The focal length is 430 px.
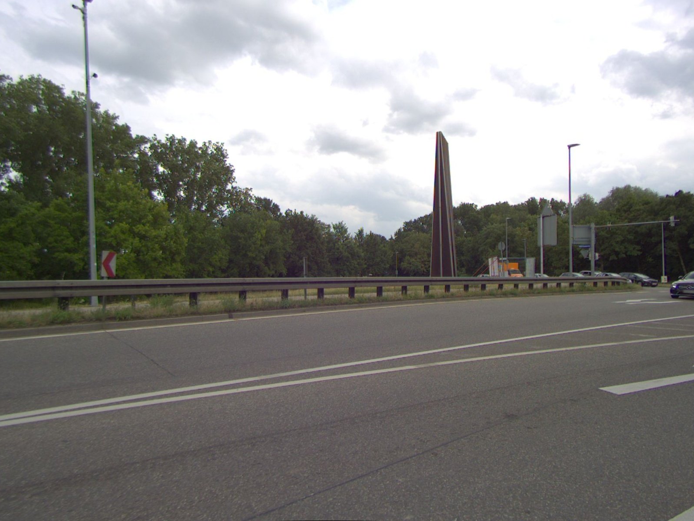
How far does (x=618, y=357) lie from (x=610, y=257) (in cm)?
6999

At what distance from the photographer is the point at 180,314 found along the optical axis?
28.8 ft

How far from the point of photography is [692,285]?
21.8 metres

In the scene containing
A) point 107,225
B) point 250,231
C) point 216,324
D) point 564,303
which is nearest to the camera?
point 216,324

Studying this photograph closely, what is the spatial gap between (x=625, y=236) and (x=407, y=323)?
234ft

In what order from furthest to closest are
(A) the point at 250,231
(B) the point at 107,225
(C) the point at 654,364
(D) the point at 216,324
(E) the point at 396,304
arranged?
1. (A) the point at 250,231
2. (B) the point at 107,225
3. (E) the point at 396,304
4. (D) the point at 216,324
5. (C) the point at 654,364

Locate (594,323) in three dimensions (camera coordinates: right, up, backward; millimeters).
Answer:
(5985, -1467, -10598)

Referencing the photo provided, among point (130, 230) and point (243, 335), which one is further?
point (130, 230)

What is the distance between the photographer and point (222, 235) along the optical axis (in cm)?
6650

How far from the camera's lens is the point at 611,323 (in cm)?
1068

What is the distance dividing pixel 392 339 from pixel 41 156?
72.3m

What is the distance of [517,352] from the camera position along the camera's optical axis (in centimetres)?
674

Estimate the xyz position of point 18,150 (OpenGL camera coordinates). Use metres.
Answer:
(-47.62, 15.30, -60.04)

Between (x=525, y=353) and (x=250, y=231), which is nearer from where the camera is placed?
(x=525, y=353)

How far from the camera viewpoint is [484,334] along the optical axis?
8394mm

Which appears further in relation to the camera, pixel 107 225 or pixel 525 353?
pixel 107 225

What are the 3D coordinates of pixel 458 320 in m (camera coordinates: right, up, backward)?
(2.64, -1.37, -10.27)

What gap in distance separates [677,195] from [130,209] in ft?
246

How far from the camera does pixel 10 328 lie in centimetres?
681

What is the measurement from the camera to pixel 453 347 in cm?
701

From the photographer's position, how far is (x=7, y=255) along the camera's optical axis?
34986 mm

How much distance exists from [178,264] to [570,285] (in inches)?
1680

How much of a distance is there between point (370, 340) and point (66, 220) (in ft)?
168
